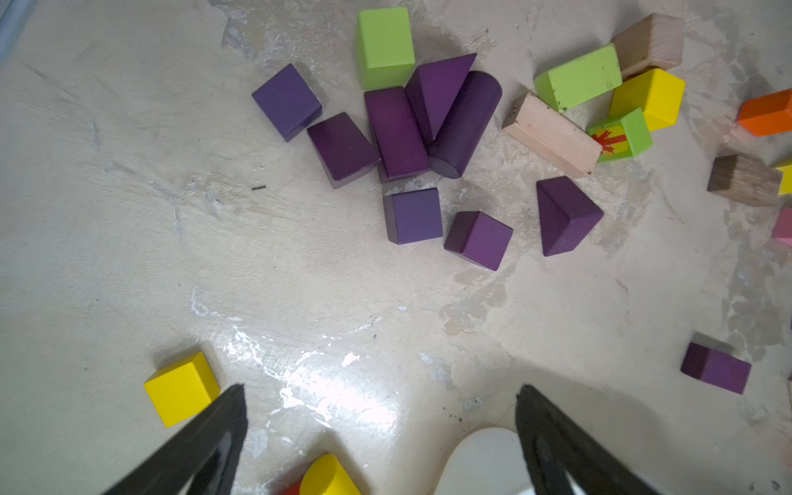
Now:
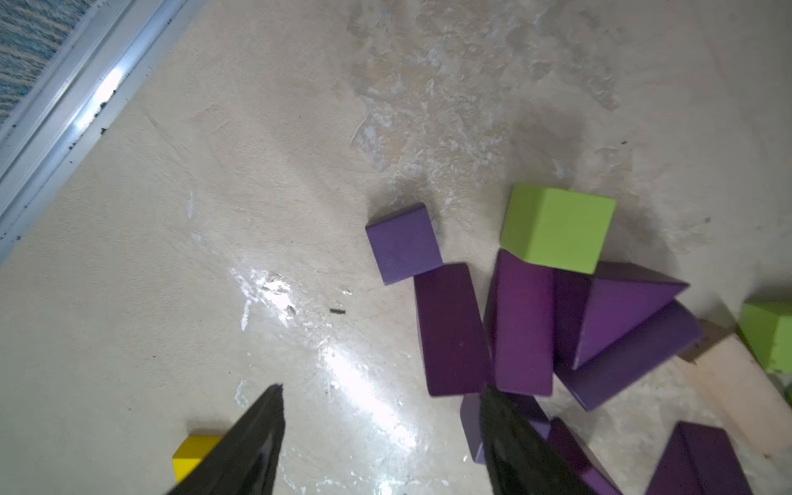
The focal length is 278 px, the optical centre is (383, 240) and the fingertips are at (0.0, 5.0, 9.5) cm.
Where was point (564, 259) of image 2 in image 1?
[392, 58]
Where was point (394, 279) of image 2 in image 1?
[292, 134]
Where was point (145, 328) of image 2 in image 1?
[80, 273]
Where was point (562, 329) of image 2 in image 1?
[422, 123]
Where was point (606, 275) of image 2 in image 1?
[426, 66]
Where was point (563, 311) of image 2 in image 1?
[418, 111]
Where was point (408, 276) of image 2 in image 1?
[302, 128]
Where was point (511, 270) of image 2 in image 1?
[375, 100]
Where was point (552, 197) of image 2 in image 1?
[366, 17]
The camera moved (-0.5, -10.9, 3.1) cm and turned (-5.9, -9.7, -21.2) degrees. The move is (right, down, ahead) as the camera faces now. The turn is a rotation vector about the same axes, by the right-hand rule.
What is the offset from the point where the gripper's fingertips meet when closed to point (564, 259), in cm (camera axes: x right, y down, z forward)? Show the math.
In image 1: (392, 58)
Lens distortion: small, but non-square pixels can throw off triangulation
Depth ≈ 11.4 cm
Right of the camera = (x − centre x) × depth ÷ focal length = (564 − 383) × 11.4 ÷ 278 = 7.4 cm
Down from the camera = (y − centre y) × depth ÷ focal length = (259 − 240) × 11.4 ÷ 278 = 0.8 cm
From the fingertips = (right, down, depth) − fingertips = (7.4, 0.8, 11.4) − (0.0, 5.0, 9.5) = (7.4, -4.2, 1.9) cm
Is that point where the fingertips would close? no
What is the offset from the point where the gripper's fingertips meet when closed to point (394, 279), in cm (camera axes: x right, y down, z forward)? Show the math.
In image 1: (292, 134)
Lens distortion: small
Without the rotation = (292, 134) rotated by (5.9, 9.7, 21.2) degrees = (388, 86)
Shift in y = 86 − 279 = -193 px
Pixels from centre = 86 − 240 = -154 px
Depth = (focal length × move down − pixels from centre × move ahead) ÷ shift = (278 × (-10.9) − (-154) × 3.1) ÷ (-193) = (-3030.2 − (-477.4)) ÷ (-193) = -2552.8 ÷ (-193) = 13.2 cm
Right of the camera ≈ 0.5 cm
Down from the camera ≈ 1.7 cm
From the fingertips = (right, down, depth) − fingertips = (0.5, 1.7, 13.2) − (0.0, 5.0, 9.5) = (0.5, -3.3, 3.7) cm
Is that point where the fingertips would close? no
